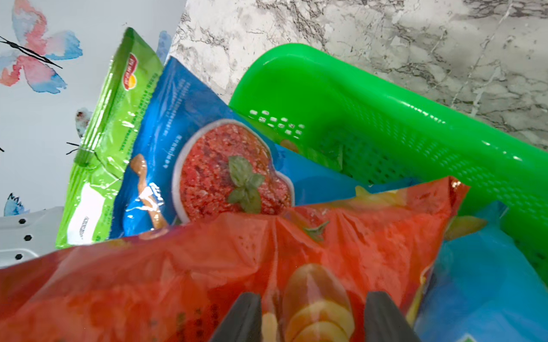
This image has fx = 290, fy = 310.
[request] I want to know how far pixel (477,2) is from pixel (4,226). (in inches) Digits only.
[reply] 19.8
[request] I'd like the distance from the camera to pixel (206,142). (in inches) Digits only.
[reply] 5.9
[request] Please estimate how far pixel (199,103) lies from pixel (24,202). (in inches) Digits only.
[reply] 26.9
